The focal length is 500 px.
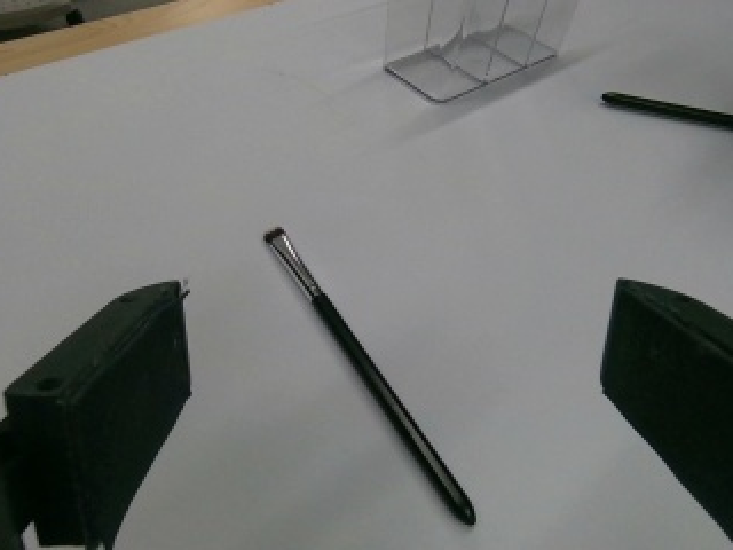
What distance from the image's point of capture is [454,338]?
20.7 centimetres

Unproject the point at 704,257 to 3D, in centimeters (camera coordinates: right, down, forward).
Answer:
(16.4, -0.8, 24.8)

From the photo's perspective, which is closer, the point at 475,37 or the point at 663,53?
the point at 475,37

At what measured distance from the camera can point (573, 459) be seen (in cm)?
17.8

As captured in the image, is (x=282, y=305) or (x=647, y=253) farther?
(x=647, y=253)

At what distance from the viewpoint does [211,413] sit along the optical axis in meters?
0.177

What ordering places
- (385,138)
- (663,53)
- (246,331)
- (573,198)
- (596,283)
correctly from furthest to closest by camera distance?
(663,53) → (385,138) → (573,198) → (596,283) → (246,331)

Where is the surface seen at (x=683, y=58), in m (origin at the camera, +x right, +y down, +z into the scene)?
(0.238, -0.163, 0.382)

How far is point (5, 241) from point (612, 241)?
0.954 ft

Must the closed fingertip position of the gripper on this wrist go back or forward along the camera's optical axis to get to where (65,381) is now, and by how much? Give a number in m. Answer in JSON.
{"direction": "back", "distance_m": 0.053}

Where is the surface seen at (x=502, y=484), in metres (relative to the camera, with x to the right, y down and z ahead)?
(0.046, 0.071, 0.170)

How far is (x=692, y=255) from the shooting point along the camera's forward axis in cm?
24.8

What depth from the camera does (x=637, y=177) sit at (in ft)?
0.934

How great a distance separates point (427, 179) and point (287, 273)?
0.322 ft

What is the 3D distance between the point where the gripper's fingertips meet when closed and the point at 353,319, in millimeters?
97

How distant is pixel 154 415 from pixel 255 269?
5.71 inches

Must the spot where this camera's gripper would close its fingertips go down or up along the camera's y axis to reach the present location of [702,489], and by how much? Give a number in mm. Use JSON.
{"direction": "down", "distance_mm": 26}

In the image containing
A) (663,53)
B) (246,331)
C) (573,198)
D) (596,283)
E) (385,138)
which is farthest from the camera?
(663,53)

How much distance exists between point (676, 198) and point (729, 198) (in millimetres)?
30

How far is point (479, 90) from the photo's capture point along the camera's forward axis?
0.332 metres

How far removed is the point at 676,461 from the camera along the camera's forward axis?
8.1 cm

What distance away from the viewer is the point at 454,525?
0.527 feet

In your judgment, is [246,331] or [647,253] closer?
[246,331]

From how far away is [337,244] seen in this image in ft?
0.772

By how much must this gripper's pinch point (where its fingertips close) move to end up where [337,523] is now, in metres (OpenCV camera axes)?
(-0.014, 0.073, 0.045)

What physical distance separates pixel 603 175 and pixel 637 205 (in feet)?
0.086

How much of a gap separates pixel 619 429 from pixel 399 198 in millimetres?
143
